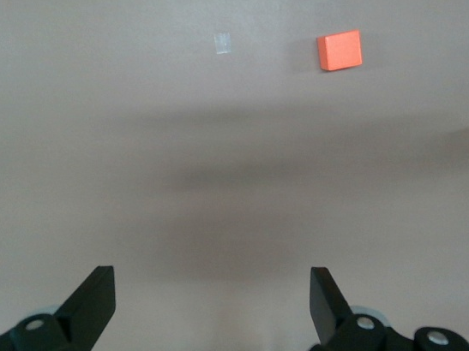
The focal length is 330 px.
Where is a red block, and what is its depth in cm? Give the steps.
Pixel: (340, 47)
Edge pixels: (319, 55), (360, 47)
Size in the image = sqrt((360 - 319)**2 + (55 - 47)**2) = 42 px
Physical size ~ 5.9 cm
Distance = focal length * physical size / size in the image = 330 * 5.9 / 42 = 46.4 cm
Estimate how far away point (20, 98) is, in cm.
54.5
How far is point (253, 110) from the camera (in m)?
0.55
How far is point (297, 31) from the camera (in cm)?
51.7
